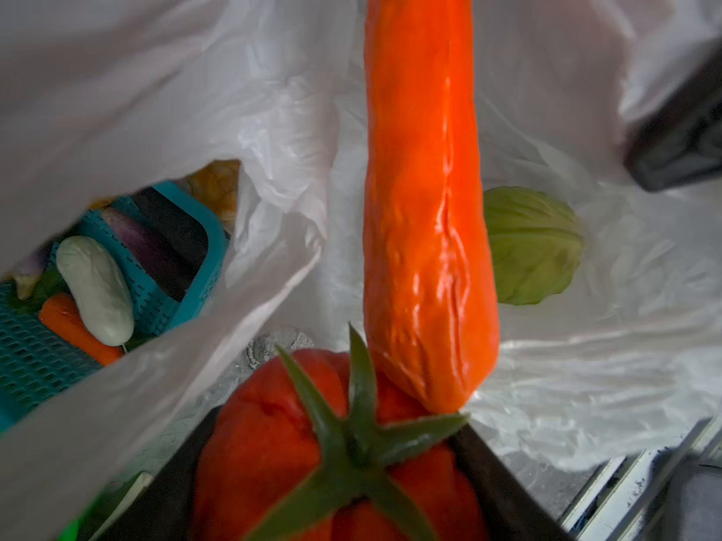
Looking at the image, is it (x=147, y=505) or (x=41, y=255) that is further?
(x=41, y=255)

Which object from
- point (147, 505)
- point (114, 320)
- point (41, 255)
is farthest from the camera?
point (41, 255)

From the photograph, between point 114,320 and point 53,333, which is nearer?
point 114,320

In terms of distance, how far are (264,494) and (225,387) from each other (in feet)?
1.095

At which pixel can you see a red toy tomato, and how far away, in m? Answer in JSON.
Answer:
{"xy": [277, 450], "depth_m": 0.066}

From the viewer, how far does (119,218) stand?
31.8cm

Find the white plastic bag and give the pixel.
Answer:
(614, 328)

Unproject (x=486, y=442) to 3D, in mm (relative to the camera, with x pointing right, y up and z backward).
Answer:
(32, -42, -85)

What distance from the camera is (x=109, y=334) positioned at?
0.308 metres

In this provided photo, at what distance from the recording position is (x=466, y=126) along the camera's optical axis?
0.249ft

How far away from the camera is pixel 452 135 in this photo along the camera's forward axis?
74 millimetres

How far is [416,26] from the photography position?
0.236ft

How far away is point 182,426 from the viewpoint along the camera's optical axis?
35.6cm

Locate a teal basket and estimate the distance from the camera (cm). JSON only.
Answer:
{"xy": [5, 341], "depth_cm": 29.5}

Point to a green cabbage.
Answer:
(534, 248)

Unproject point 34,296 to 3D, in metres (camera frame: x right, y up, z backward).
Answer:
(-0.399, -0.030, -0.339)

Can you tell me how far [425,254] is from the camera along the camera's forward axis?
7.4cm

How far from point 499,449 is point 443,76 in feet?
0.281

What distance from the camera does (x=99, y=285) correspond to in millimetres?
306

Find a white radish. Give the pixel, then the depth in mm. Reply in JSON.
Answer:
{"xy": [94, 290], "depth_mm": 304}

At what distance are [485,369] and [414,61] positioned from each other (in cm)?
7.3

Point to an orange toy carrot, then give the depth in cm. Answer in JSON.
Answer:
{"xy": [427, 224], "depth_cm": 7.4}

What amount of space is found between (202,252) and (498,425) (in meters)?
0.294
